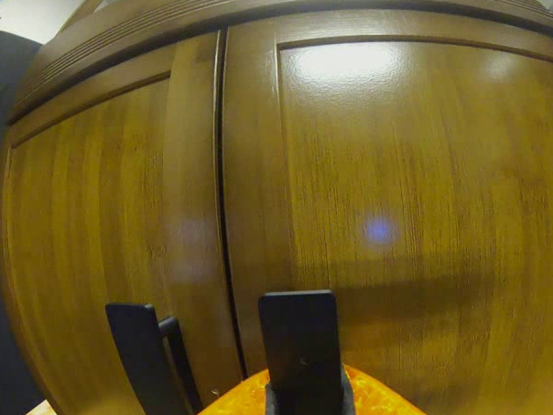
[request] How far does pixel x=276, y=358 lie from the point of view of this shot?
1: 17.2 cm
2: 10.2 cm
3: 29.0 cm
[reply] 2: 10.2 cm
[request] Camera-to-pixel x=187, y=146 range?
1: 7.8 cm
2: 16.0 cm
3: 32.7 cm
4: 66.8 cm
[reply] 2: 16.0 cm
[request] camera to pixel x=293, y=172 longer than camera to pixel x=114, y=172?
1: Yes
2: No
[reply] 2: No
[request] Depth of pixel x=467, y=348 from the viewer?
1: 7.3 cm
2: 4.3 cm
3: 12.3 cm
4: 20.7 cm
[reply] 3: 12.3 cm
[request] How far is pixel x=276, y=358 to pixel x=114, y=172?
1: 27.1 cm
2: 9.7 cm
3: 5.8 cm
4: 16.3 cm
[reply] 4: 16.3 cm
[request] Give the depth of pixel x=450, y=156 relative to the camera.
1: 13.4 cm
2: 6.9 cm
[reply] 1: 13.4 cm
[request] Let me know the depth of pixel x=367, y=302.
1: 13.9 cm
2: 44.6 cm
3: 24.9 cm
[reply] 1: 13.9 cm
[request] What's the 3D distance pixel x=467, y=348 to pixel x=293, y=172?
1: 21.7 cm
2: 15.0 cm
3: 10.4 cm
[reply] 2: 15.0 cm
